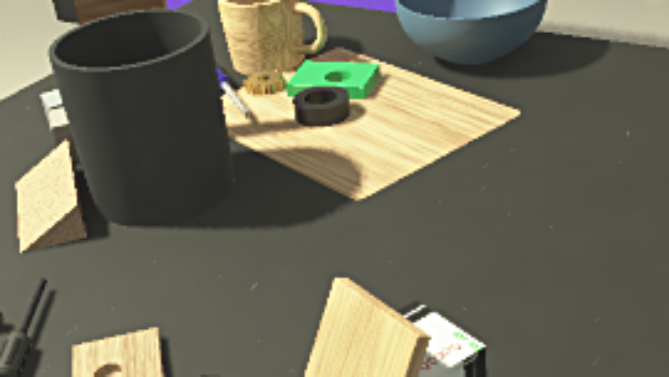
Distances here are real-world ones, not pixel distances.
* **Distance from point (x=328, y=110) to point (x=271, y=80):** 11.5 centimetres
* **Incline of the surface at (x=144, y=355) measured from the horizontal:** 1 degree
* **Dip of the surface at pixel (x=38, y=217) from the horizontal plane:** 30 degrees
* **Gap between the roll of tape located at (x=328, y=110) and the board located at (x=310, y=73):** 0.9 centimetres
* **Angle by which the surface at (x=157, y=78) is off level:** 90 degrees
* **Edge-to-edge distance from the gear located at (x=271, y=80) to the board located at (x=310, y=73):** 1.1 centimetres
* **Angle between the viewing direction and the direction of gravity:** 61 degrees
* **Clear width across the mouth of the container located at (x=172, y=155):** 11.9 centimetres
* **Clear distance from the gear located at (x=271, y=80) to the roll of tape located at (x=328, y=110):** 5.2 centimetres
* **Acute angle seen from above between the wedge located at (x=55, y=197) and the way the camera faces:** 12 degrees
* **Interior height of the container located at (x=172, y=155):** 13.7 centimetres
